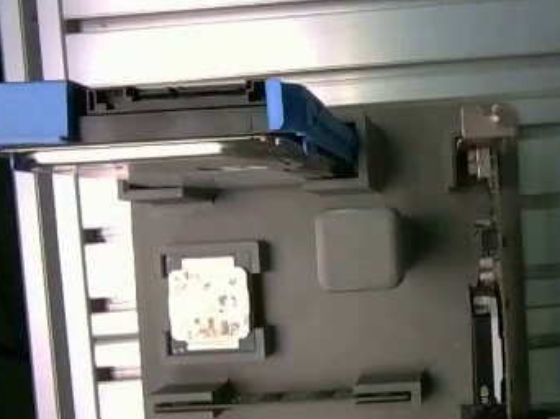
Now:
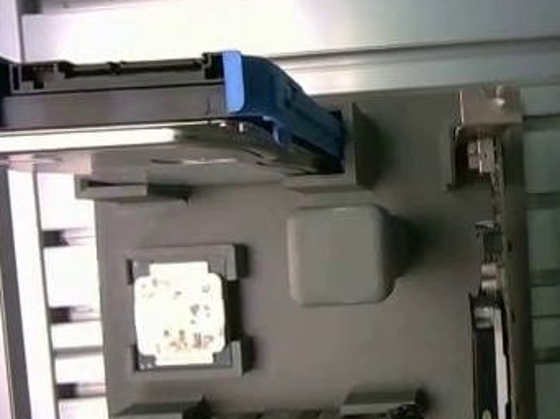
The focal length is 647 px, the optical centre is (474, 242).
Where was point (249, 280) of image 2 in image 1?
[271, 274]
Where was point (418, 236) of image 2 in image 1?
[424, 233]
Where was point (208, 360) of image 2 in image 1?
[234, 345]
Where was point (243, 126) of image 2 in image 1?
[278, 140]
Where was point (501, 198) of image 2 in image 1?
[497, 201]
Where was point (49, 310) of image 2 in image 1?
[90, 300]
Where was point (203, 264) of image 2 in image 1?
[230, 259]
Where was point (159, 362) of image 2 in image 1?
[190, 347]
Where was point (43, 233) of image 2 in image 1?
[84, 231]
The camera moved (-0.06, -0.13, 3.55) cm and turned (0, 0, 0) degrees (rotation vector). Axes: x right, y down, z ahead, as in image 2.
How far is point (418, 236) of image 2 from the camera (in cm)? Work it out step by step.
Match in image 1: (424, 233)
Lens distortion: small
Corrected for the turn = (424, 233) rotated by (0, 0, 0) degrees = (424, 233)
Disparity in x = 424 - 418 = 6 px, too small to triangulate
Estimated depth: about 32.6 cm
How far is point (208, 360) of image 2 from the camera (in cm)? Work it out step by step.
Match in image 1: (234, 345)
Lens distortion: small
Corrected for the turn = (234, 345) rotated by (0, 0, 0) degrees = (234, 345)
Disparity in x = 234 - 208 = 26 px
Pixels from centre = 234 - 474 = -240 px
Depth = (focal length * move right - pixels from centre * move ahead) / disparity = (647 * (-0.06) - (-240) * 3.55) / 26 = (-38.82 - (-852)) / 26 = 813.18 / 26 = 31.3 cm
